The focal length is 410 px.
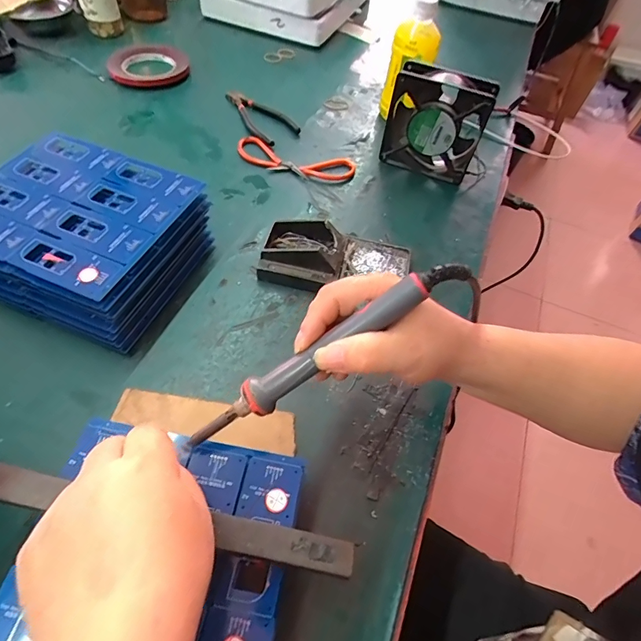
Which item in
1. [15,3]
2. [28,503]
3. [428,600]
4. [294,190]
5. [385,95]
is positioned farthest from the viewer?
[15,3]

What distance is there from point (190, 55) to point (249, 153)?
0.392 meters

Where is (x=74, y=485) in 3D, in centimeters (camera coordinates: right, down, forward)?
(-12.0, 8.1, 20.0)

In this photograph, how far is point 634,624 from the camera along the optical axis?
0.253m

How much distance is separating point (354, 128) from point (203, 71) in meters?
0.392

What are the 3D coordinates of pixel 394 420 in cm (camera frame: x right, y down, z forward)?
(6.6, 8.8, 36.2)

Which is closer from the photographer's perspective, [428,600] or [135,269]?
[135,269]

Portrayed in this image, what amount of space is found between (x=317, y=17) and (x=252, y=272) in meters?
0.615

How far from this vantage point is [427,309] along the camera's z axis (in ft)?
0.858

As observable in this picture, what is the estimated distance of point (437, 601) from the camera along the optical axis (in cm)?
44.0

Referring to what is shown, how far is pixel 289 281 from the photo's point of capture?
1.431ft

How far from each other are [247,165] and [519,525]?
1.121 metres

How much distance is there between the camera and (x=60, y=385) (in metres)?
0.363

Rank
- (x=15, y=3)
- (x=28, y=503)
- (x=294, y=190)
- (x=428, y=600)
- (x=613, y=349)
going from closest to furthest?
(x=28, y=503)
(x=613, y=349)
(x=428, y=600)
(x=294, y=190)
(x=15, y=3)

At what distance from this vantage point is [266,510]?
28.0 centimetres

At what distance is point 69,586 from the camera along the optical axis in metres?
0.172

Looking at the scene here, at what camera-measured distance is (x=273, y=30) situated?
772 millimetres

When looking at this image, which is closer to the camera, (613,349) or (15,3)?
(613,349)

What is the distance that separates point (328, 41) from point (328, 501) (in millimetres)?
870

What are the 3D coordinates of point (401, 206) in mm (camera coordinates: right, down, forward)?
(104, -145, 522)

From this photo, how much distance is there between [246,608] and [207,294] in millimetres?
279

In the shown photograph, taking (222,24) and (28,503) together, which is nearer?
(28,503)

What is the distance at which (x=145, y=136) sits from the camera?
598 millimetres
